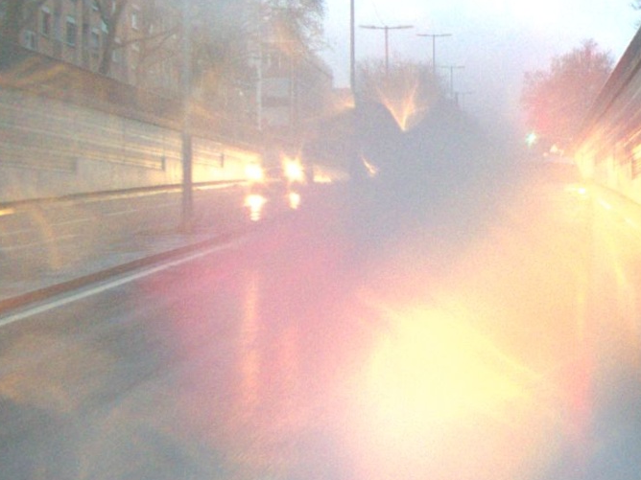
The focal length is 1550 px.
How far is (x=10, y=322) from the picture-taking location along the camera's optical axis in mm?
14319

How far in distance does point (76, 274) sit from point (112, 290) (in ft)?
2.68

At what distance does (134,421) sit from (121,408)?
528 mm

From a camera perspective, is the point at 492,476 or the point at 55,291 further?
the point at 55,291

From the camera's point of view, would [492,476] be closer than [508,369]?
Yes

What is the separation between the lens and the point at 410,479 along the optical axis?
7620mm

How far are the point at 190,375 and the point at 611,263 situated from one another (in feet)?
45.3

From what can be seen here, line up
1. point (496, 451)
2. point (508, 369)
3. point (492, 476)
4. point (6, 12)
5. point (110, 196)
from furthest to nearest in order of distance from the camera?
point (6, 12)
point (110, 196)
point (508, 369)
point (496, 451)
point (492, 476)

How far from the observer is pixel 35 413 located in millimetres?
9520

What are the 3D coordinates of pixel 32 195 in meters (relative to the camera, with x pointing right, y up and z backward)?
(-8.03, 1.23, -45.40)

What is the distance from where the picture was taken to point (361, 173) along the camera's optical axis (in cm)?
6466

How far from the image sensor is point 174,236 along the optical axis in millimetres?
25420

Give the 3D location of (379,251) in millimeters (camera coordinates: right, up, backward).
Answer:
(2479, -441, -64931)

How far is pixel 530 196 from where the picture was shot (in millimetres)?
24165

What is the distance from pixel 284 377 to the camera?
433 inches

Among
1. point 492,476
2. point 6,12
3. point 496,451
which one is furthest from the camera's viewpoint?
point 6,12

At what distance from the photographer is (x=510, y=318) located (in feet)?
79.5

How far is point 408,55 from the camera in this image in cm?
6638

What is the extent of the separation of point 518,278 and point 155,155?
37444 millimetres

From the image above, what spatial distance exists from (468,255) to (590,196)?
213 cm

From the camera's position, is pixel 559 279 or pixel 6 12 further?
pixel 6 12

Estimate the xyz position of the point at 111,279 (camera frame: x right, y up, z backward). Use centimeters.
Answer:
(-233, -41, -1815)

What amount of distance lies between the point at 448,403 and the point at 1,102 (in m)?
34.4
